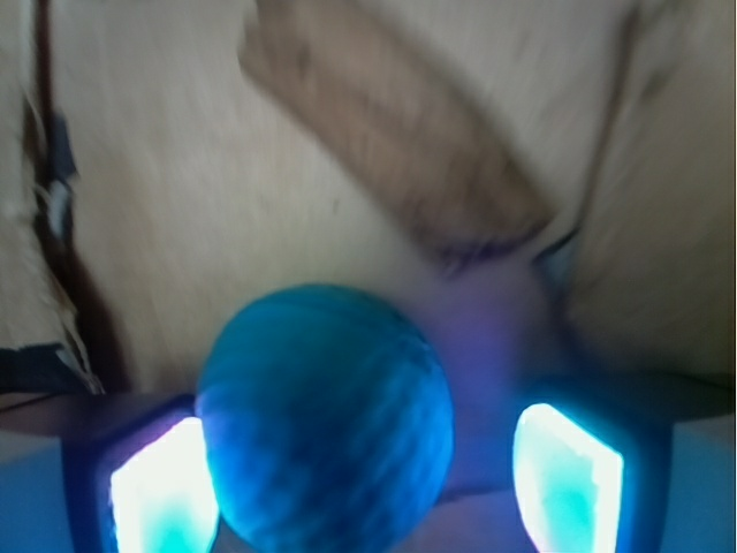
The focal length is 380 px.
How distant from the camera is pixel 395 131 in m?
0.066

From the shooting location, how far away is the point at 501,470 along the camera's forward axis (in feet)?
0.253

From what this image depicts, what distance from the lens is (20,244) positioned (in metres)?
0.081

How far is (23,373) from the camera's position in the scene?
8.8 cm

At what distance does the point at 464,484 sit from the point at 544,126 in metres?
0.072

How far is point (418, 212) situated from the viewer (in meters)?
0.068

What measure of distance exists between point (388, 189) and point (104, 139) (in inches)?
2.33

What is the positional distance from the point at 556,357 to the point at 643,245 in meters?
0.025

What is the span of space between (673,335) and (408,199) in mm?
55

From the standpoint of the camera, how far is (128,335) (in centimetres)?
8.4

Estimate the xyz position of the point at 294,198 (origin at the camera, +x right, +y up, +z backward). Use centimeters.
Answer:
(-1.1, 1.6, -7.2)

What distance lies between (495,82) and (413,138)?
16 mm

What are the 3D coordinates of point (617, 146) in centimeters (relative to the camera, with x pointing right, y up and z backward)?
(4.5, 2.3, -6.1)

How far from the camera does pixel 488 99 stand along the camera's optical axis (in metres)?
0.063

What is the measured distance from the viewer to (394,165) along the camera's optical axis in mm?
67

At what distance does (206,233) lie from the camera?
76 millimetres

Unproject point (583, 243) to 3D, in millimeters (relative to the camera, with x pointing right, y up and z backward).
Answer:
(41, 7, -65)

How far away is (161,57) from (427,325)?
2.87 inches
